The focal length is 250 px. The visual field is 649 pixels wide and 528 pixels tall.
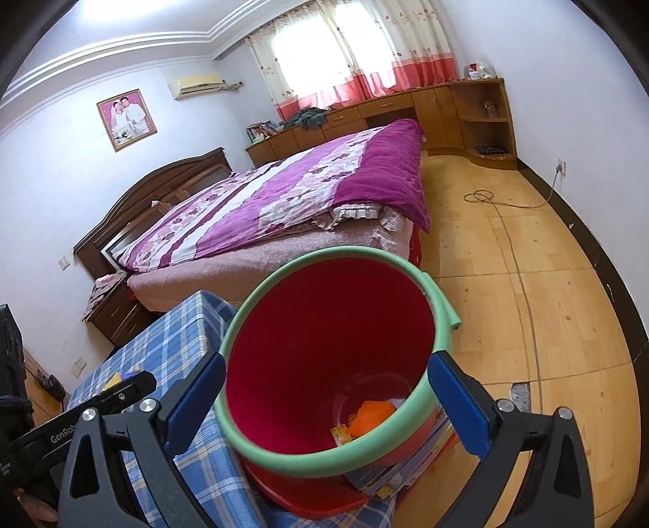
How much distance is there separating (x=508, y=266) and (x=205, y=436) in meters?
1.18

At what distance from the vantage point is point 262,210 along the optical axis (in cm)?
79.5

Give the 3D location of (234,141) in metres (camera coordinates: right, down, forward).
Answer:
(-1.262, -1.946, 2.896)

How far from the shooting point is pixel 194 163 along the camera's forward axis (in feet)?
7.52

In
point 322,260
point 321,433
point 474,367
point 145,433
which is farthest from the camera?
point 474,367

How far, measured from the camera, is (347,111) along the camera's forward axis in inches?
94.01

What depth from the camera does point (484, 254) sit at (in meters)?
0.99

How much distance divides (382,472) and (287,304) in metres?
0.30

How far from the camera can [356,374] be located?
41.5cm

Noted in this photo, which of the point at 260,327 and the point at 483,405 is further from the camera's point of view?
the point at 260,327

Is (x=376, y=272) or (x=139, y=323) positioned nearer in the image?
(x=376, y=272)

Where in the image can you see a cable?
(499,203)

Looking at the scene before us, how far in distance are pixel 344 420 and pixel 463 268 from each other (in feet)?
2.94

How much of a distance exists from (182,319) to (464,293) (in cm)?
95.3

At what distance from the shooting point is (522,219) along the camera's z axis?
105.9 centimetres

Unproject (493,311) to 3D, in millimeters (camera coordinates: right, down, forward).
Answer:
(622, 108, 766)

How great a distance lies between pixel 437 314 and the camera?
0.607ft

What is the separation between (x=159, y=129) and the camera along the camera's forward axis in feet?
6.15
